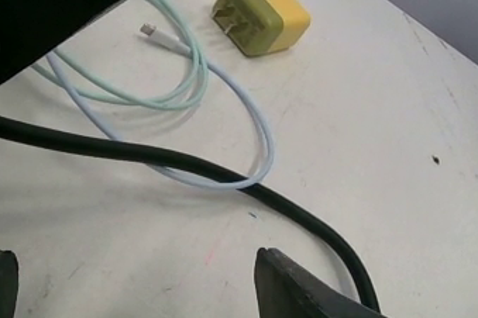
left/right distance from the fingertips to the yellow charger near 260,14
right by 0.062m
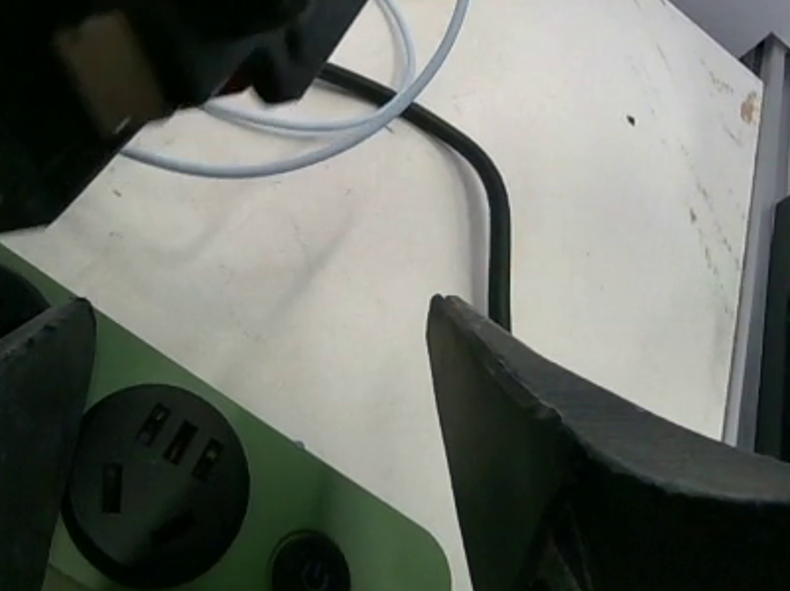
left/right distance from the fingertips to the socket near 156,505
left by 0.019m
